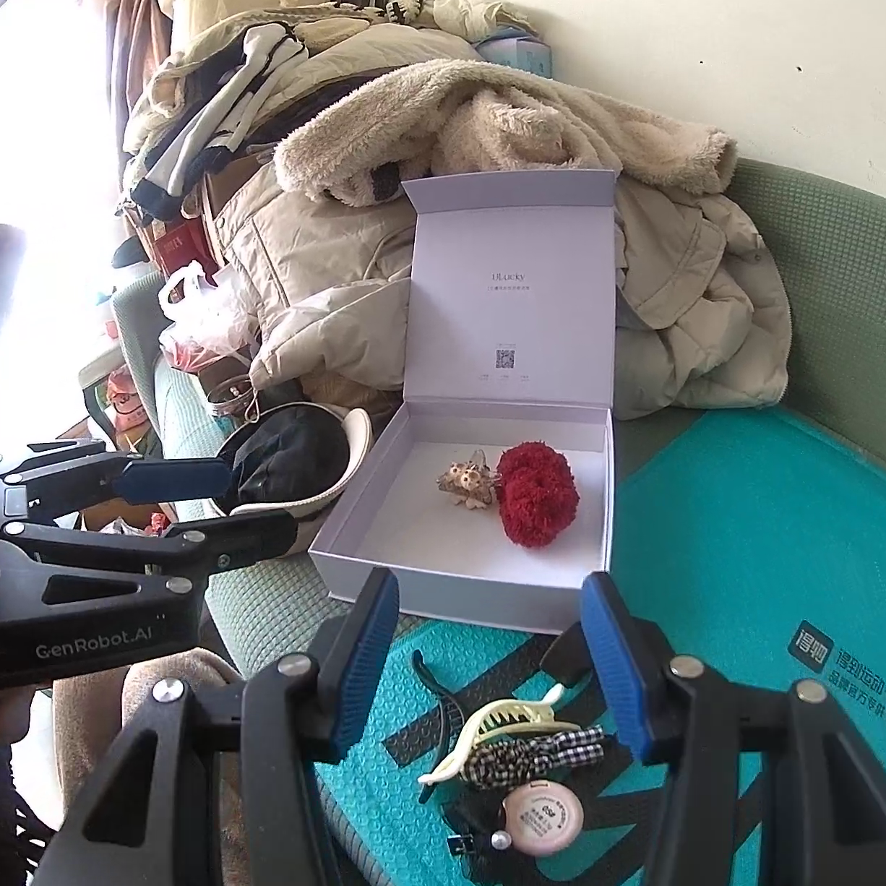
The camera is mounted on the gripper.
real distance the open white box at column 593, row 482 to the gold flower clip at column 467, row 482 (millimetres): 131
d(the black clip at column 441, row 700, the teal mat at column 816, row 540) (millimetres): 373
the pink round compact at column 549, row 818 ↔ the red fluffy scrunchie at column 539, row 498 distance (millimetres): 235
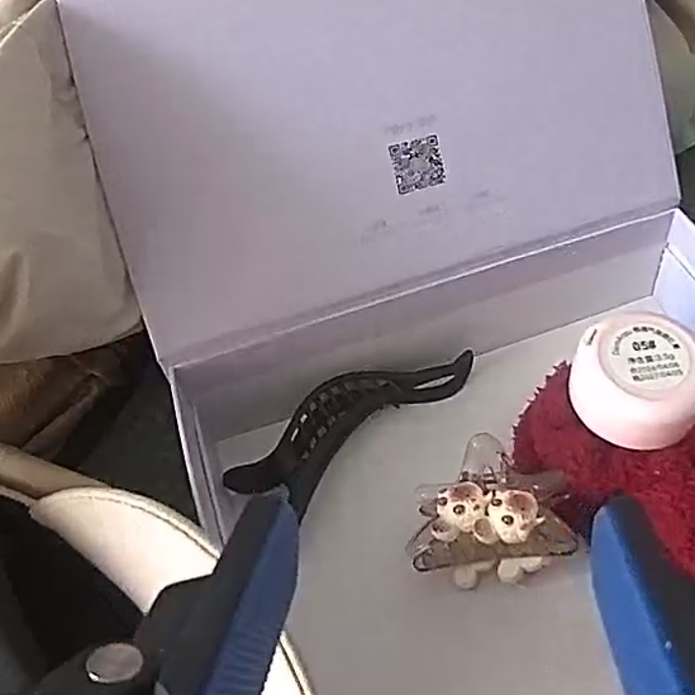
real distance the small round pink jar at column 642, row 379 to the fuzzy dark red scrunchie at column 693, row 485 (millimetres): 40
